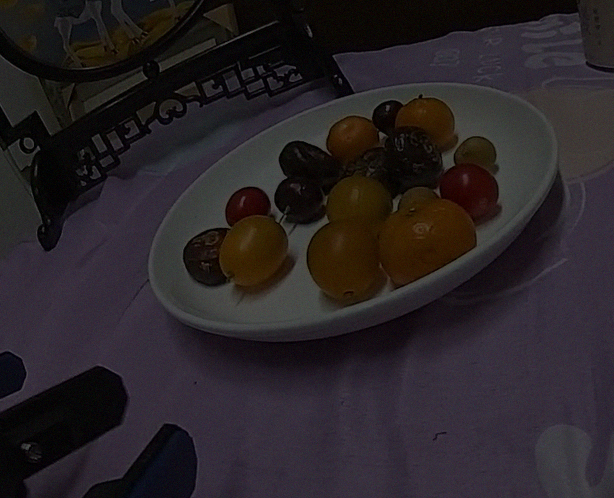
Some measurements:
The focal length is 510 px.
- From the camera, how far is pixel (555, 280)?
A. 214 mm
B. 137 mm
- A.
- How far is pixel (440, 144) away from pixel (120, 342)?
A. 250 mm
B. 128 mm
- A.
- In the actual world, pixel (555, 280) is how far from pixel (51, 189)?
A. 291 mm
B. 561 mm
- B.
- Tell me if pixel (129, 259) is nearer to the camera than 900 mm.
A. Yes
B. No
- A.
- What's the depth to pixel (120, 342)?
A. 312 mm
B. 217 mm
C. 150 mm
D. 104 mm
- A.
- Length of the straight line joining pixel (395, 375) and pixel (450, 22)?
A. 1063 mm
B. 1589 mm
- A.
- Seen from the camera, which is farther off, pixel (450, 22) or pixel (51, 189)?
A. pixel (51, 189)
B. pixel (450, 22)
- B.
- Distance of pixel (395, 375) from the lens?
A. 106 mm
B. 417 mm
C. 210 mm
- C.
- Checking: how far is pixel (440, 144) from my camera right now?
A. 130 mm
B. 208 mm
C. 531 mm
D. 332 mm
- D.
